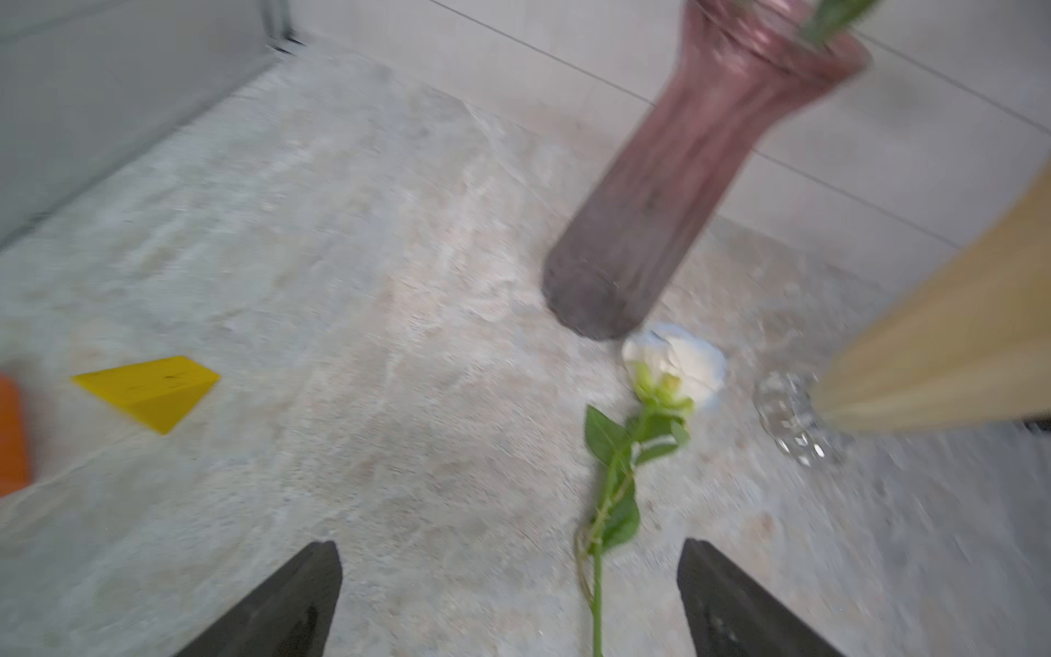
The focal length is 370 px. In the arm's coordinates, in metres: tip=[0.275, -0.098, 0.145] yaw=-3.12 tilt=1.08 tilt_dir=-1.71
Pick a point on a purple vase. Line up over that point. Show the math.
Purple vase: at (750, 74)
Going straight down, the gripper lands at: (440, 582)
Gap right in the picture: about 0.113 m
Gap up in the picture: about 0.203 m
Picture right, in the arm's axes = (cos(yaw), sin(yaw)) = (cos(-3.12), sin(-3.12)) = (-1.000, -0.022)
Picture up, in the arm's axes = (-sin(yaw), cos(yaw)) = (0.022, -1.000)
Move = gap right * picture right + gap up * picture up = 0.113 * (-1.000, -0.022) + 0.203 * (0.022, -1.000) = (-0.109, -0.205) m
Goal = tip + move = (0.275, -0.098) + (-0.109, -0.205) = (0.166, -0.303) m
Distance to move = sqrt((-0.109)^2 + (-0.205)^2) = 0.232 m
Lined up already (within 0.02 m)? 0.232 >= 0.02, so no
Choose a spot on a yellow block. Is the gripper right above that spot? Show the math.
Yellow block: at (159, 388)
Going straight down, the gripper lands at: (440, 582)
Gap right in the picture: about -0.160 m
Gap up in the picture: about 0.080 m
Picture right, in the arm's axes = (cos(yaw), sin(yaw)) = (cos(-3.12), sin(-3.12)) = (-1.000, -0.022)
Picture up, in the arm's axes = (-sin(yaw), cos(yaw)) = (0.022, -1.000)
Move = gap right * picture right + gap up * picture up = -0.160 * (-1.000, -0.022) + 0.080 * (0.022, -1.000) = (0.162, -0.076) m
Goal = tip + move = (0.275, -0.098) + (0.162, -0.076) = (0.437, -0.174) m
Distance to move = sqrt(0.162^2 + (-0.076)^2) = 0.179 m
Lined up (within 0.02 m)? 0.179 >= 0.02, so no
